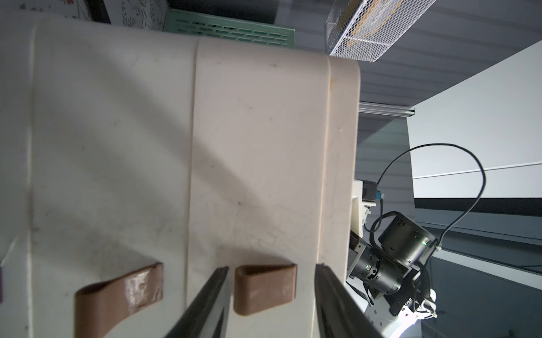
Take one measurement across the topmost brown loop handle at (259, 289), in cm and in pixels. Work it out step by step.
Physical span ≈ 3.4 cm
Edge pixels: (234, 290), (296, 289)
Apparent span = sqrt((296 - 234)^2 + (290 - 289)^2) = 62 px
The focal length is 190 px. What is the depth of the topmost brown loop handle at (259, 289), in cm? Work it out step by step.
Depth = focal length * physical span / apparent span = 190 * 3.4 / 62 = 10.4 cm
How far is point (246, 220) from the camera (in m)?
0.105
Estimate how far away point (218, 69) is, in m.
0.101
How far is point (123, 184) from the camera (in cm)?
10.1
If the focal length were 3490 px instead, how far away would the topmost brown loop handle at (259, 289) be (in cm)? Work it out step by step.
Depth = focal length * physical span / apparent span = 3490 * 3.4 / 62 = 191.4 cm
